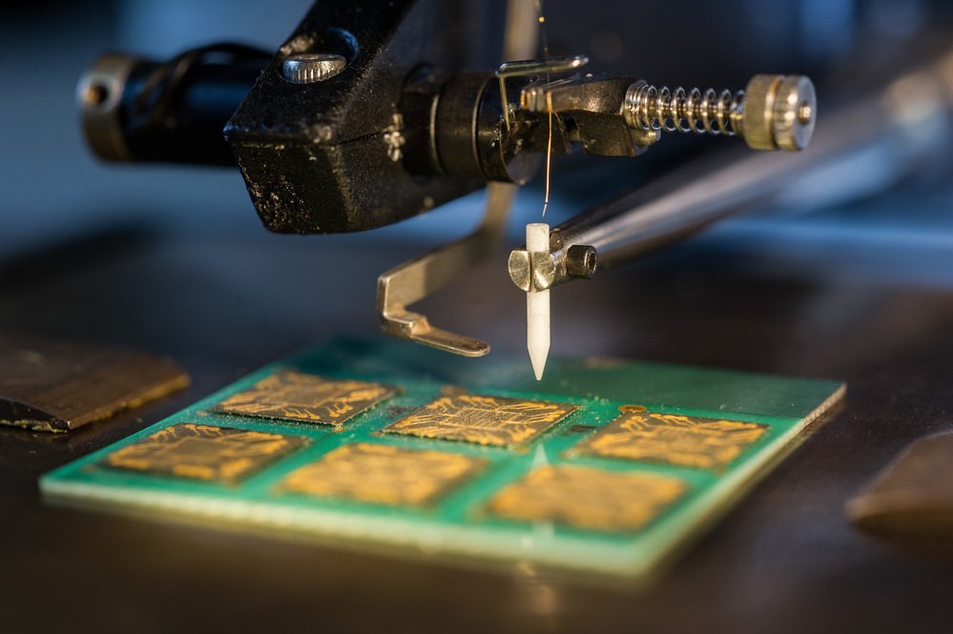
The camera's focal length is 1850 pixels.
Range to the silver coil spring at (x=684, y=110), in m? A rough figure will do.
approx. 0.13 m
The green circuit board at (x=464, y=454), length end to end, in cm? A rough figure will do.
approx. 5 cm
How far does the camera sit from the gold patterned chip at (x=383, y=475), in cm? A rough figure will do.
approx. 12 cm
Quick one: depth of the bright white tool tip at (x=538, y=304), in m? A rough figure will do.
approx. 0.13 m
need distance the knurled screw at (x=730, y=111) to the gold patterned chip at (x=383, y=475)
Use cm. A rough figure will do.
approx. 3 cm
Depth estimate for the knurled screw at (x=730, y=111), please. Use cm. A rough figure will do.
approx. 13 cm
